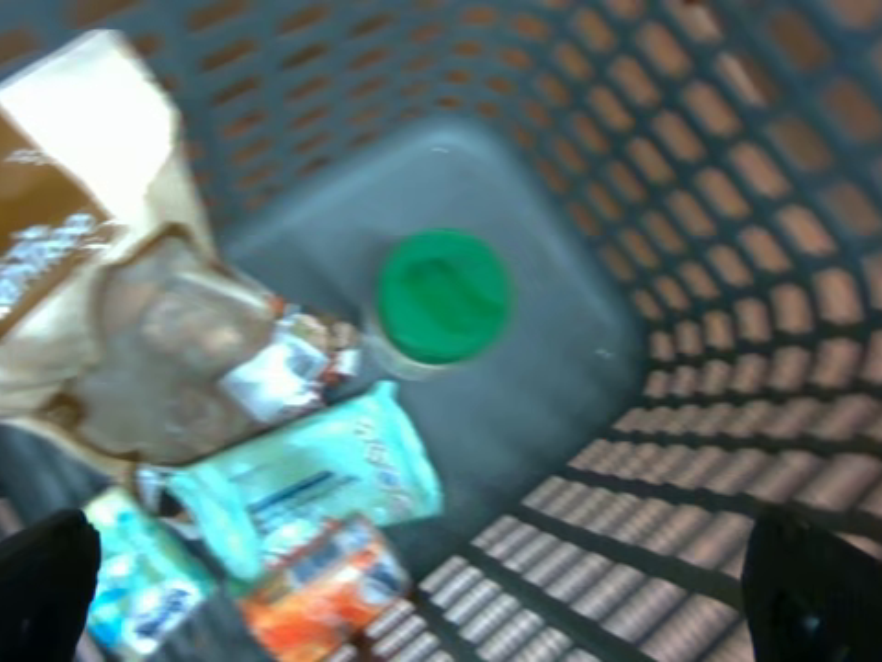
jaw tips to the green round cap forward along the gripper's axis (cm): 20
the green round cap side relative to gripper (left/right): right
